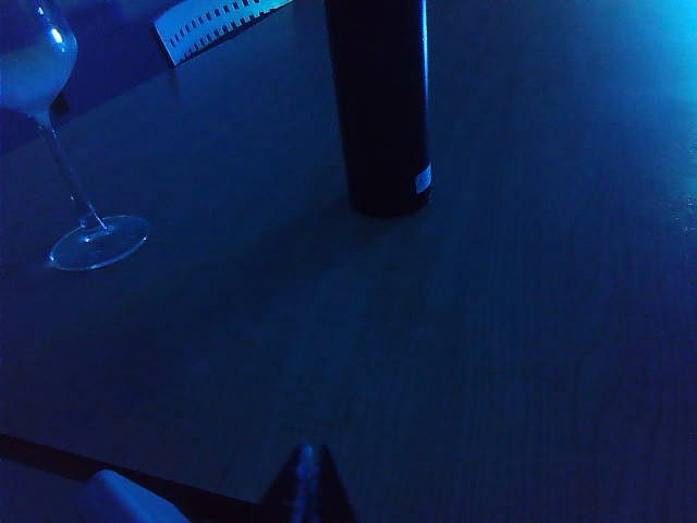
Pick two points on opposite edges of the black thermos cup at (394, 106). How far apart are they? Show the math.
Real span ≈ 6.2 cm
Opposite edges: (337, 108), (427, 106)
Span in the image = √((427 - 337)² + (108 - 106)²) = 90 px
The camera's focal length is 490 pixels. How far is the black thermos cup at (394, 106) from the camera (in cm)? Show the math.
Depth = focal length · real span / span in the image = 490 · 6.2 / 90 = 33.8 cm
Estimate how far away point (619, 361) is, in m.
0.246
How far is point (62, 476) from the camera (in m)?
0.236
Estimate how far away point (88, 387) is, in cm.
28.0
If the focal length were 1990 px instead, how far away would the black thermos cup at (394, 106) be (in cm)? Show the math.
Depth = focal length · real span / span in the image = 1990 · 6.2 / 90 = 137.1 cm
